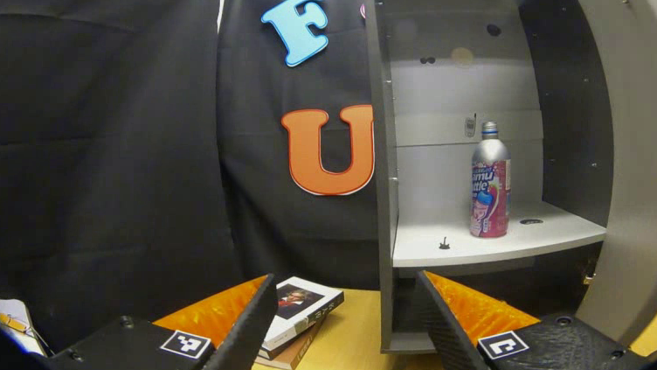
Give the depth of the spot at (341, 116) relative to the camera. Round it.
79 centimeters
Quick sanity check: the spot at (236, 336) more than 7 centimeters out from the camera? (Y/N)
Y
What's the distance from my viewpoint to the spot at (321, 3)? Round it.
81 centimeters
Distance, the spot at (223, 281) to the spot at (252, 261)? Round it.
14 centimeters
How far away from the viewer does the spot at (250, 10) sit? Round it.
88 centimeters
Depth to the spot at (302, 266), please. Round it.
90 centimeters
